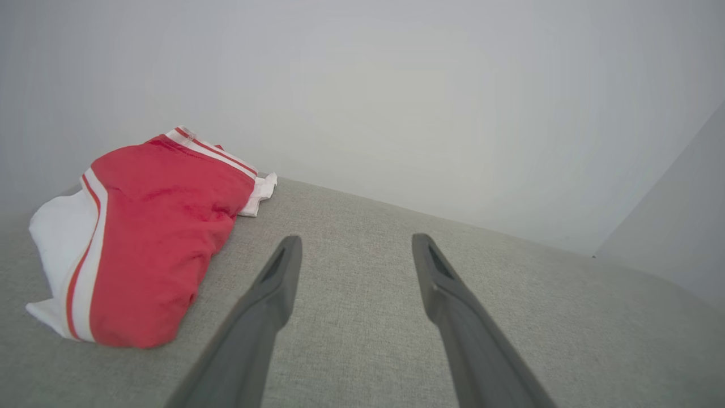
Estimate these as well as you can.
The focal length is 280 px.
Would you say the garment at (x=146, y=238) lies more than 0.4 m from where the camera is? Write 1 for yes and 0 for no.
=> 0
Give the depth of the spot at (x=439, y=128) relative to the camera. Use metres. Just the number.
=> 0.55
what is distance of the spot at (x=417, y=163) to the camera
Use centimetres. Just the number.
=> 59
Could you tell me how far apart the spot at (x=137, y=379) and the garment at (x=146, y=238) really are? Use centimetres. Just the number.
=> 9
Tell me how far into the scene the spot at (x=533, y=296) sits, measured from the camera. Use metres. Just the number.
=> 0.33
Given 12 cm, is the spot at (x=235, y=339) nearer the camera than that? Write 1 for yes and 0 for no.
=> 1
